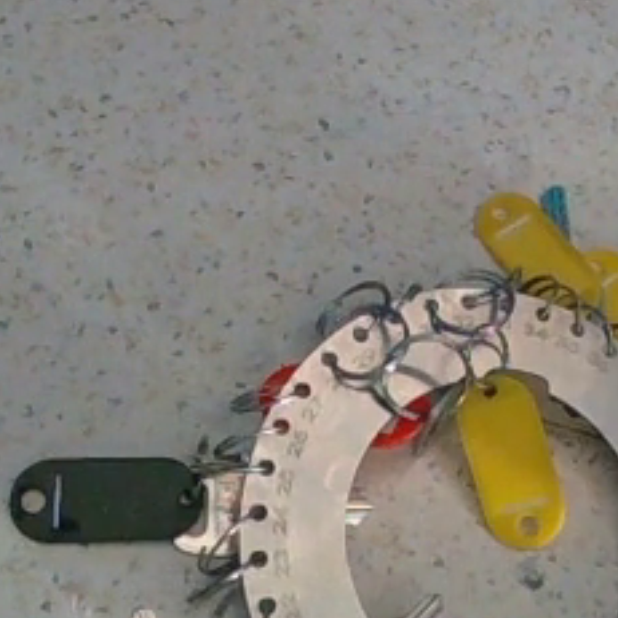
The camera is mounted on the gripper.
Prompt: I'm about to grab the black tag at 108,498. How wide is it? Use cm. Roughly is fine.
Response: about 2 centimeters

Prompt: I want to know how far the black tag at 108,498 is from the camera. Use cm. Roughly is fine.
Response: about 27 centimeters

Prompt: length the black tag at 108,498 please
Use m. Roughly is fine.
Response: about 0.05 meters

